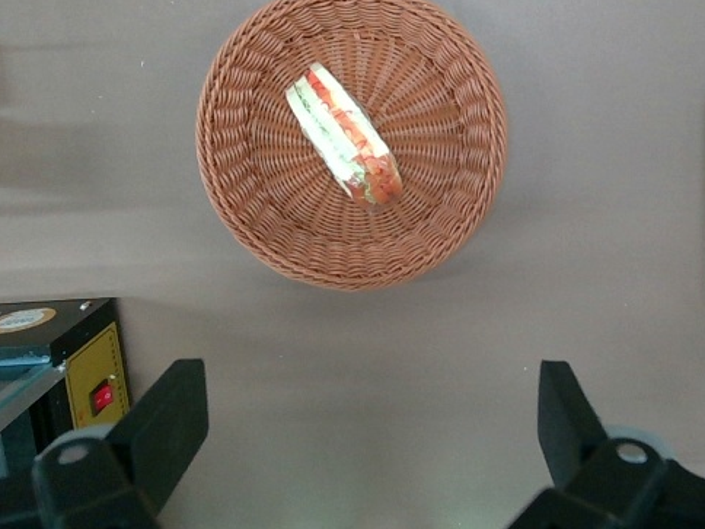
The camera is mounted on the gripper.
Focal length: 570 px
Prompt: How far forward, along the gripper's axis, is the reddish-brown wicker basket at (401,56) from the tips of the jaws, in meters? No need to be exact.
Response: Approximately 0.43 m.

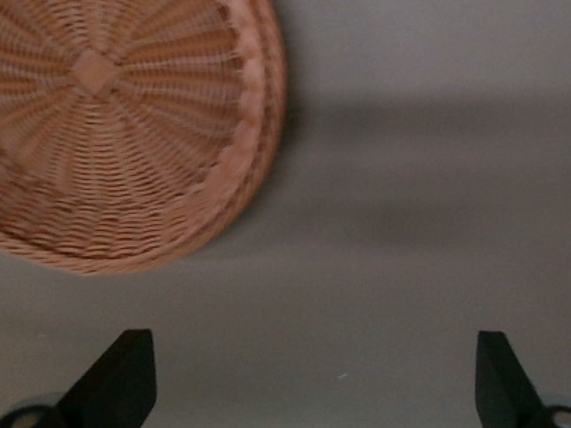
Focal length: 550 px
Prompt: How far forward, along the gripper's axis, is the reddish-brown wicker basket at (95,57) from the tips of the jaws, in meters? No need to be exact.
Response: Approximately 0.26 m.

